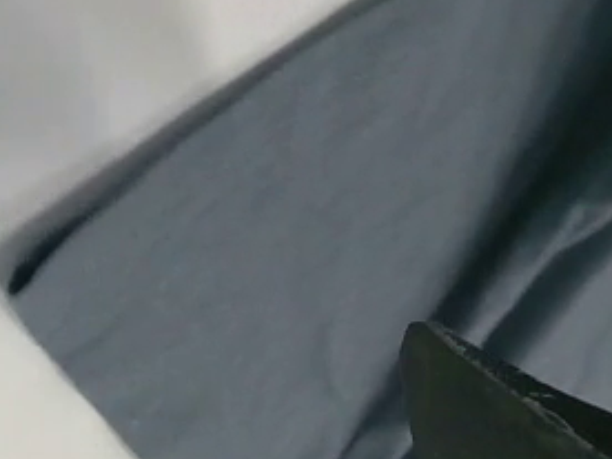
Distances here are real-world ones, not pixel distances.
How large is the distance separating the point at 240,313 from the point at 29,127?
0.303 ft

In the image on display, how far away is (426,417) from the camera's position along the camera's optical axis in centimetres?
14.4

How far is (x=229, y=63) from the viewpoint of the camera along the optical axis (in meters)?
0.17

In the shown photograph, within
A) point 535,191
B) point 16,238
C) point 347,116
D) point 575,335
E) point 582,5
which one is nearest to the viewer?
point 16,238

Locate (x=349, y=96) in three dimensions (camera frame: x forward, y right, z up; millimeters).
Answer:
(200, 9, 30)

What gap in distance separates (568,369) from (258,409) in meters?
0.19

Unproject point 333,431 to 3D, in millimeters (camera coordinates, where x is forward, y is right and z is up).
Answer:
(304, 9, -69)

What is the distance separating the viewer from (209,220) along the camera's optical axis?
0.20m

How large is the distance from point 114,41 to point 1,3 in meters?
0.02

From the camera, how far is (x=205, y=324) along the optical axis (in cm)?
21.9

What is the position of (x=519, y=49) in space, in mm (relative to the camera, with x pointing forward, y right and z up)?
(232, 53, 46)

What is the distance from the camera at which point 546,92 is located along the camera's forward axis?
9.97 inches

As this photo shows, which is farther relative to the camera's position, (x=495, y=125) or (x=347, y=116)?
(x=495, y=125)

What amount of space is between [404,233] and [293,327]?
4.1cm

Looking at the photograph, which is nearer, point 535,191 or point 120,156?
point 120,156

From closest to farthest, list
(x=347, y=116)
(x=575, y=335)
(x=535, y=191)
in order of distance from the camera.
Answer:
(x=347, y=116) < (x=535, y=191) < (x=575, y=335)

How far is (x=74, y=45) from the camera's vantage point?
146 millimetres

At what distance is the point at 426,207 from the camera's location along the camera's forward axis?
0.25 m

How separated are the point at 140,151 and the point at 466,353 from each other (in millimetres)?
76

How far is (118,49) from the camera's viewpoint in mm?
152

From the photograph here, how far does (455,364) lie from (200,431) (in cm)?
13.5

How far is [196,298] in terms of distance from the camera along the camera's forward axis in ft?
0.69

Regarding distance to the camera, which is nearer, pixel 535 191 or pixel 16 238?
pixel 16 238
